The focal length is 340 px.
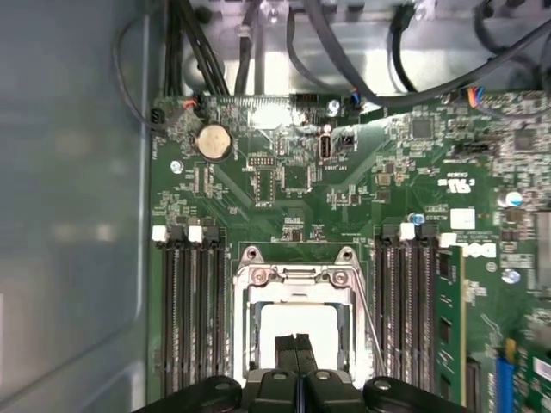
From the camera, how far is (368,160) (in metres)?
0.201

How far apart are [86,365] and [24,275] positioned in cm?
5.7

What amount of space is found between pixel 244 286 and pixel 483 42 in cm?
19.3

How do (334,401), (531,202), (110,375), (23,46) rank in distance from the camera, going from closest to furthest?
(334,401) → (23,46) → (110,375) → (531,202)

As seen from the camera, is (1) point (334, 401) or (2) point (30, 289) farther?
(2) point (30, 289)

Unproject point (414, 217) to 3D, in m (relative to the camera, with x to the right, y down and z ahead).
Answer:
(0.079, 0.004, 0.191)

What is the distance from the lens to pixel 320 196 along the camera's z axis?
202 millimetres

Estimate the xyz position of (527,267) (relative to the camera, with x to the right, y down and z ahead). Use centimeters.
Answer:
(14.5, 3.3, 19.3)

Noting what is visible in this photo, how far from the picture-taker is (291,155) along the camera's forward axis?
204 millimetres

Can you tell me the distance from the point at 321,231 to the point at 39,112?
0.477ft

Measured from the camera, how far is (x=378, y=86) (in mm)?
215

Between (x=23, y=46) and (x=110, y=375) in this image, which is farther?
(x=110, y=375)

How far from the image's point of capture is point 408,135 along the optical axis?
20.0 centimetres

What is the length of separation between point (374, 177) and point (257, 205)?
2.77 inches

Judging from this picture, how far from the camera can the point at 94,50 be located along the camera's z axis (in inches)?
6.03

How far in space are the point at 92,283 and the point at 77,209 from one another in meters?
0.035

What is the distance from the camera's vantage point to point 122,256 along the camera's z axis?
18.0cm

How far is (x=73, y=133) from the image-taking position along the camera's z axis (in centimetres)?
14.0

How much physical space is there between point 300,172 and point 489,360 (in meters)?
0.152

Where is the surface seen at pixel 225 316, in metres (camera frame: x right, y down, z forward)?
(-0.029, 0.062, 0.201)

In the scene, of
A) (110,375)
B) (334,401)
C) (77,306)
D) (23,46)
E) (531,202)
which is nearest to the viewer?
(334,401)

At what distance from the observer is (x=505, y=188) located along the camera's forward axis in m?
0.196

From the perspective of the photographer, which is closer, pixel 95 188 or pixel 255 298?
pixel 95 188
